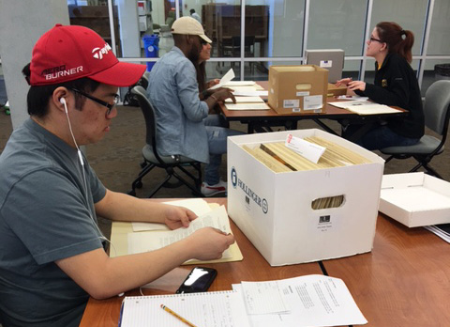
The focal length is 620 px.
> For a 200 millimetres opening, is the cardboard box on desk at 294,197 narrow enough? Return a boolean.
false
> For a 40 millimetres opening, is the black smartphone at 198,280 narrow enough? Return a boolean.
false
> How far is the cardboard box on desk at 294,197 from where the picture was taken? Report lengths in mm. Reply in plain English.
Seen from the camera, the cardboard box on desk at 294,197 lies at a depth of 1414 millimetres.
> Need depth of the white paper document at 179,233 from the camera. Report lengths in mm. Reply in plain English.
The white paper document at 179,233 lies at roughly 1622 millimetres from the camera.
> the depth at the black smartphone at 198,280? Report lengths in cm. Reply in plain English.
The depth of the black smartphone at 198,280 is 142.5 centimetres.
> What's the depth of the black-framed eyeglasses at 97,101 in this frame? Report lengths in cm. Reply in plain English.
The black-framed eyeglasses at 97,101 is at a depth of 141.6 centimetres.
